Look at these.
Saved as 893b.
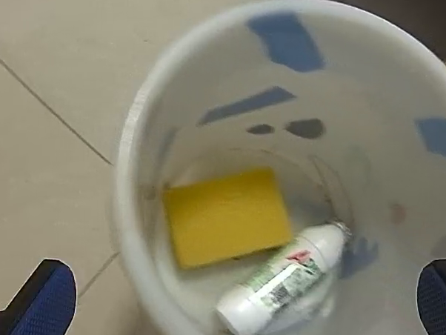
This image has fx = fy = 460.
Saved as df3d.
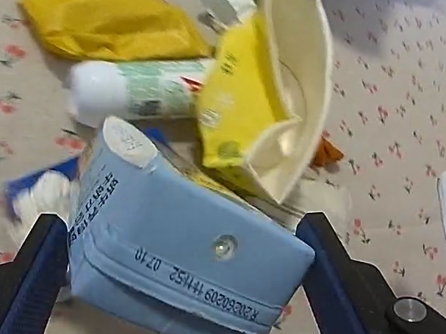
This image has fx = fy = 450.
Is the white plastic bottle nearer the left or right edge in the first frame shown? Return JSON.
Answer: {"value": "right"}
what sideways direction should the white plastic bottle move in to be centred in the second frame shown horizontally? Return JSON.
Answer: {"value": "right"}
